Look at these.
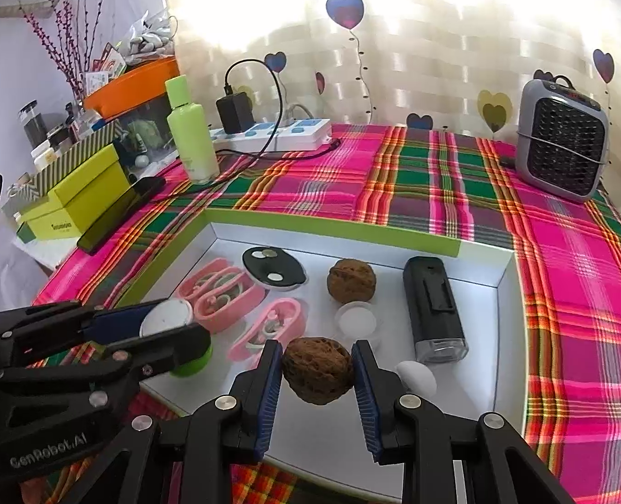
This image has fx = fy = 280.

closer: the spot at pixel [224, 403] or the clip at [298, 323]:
The spot at pixel [224, 403].
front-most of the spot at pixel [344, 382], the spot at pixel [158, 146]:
The spot at pixel [344, 382].
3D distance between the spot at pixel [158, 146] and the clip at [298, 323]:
0.55 meters.
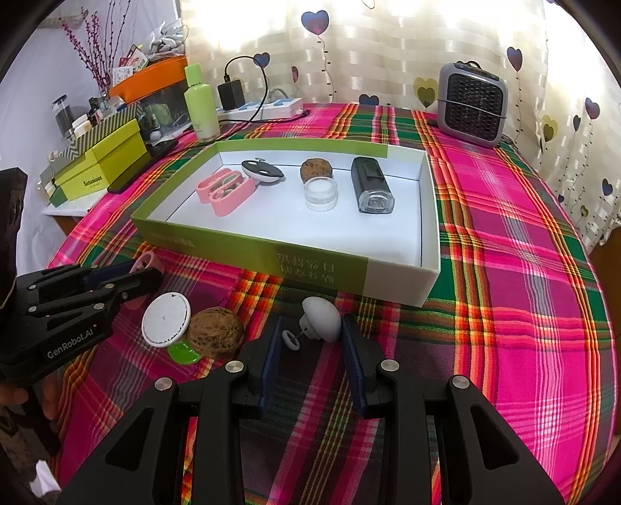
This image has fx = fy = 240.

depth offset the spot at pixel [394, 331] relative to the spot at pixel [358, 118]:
-0.24 meters.
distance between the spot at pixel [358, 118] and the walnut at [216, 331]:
0.41 meters.
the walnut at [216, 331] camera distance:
0.11 meters.
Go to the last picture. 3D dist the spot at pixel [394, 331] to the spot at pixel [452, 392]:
0.07 meters.
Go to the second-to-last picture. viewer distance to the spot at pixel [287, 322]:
0.16 meters.
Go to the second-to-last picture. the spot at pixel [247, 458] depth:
0.06 meters.
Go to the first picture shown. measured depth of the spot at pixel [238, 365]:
0.16 meters.
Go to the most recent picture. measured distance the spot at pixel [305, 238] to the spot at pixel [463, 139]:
0.33 meters.
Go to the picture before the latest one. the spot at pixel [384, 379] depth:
0.09 meters.
